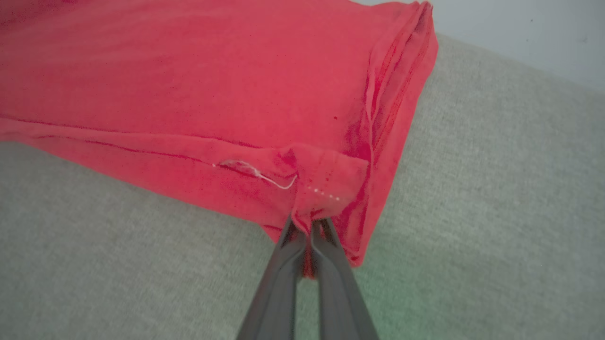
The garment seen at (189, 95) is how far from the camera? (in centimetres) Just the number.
15.5

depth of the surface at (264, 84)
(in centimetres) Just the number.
15.4

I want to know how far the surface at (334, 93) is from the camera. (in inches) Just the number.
5.9

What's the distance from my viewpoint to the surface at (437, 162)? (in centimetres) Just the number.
14.9

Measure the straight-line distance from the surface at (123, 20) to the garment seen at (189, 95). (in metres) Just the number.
0.099

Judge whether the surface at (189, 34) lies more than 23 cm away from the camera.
no

